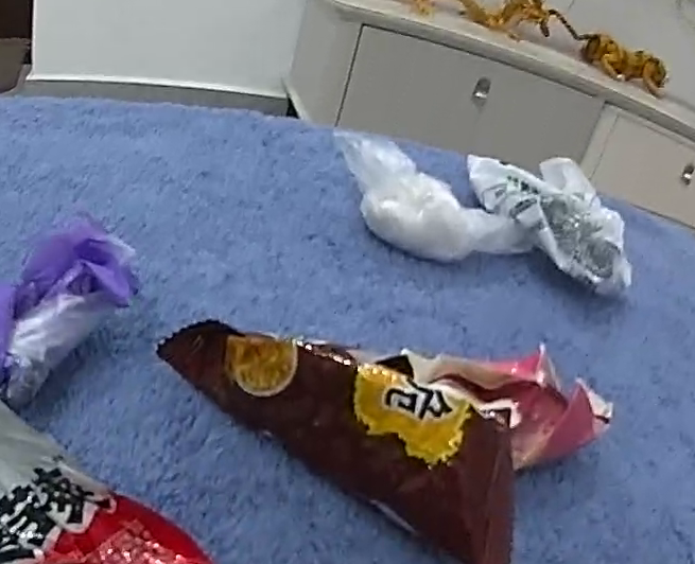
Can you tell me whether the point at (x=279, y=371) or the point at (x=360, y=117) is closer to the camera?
point at (x=279, y=371)
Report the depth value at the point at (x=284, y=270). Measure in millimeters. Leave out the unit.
253
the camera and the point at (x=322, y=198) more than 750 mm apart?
no
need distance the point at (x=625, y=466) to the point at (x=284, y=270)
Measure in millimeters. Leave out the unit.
149
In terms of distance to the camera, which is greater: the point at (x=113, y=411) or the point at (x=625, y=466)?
point at (x=625, y=466)
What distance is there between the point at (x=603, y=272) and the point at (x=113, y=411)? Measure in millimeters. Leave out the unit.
222
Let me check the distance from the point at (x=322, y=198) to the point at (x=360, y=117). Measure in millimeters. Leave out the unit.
1036
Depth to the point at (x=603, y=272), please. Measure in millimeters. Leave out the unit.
287
